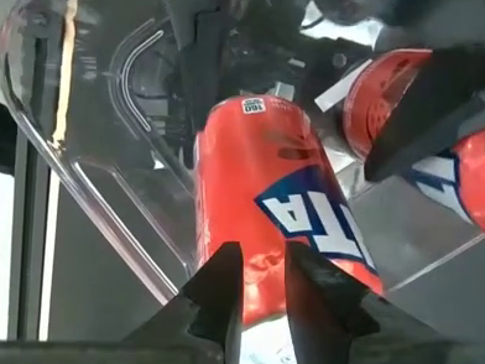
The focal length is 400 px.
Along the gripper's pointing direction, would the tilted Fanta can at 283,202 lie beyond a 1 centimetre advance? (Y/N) Y
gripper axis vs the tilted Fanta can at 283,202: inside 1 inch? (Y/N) Y
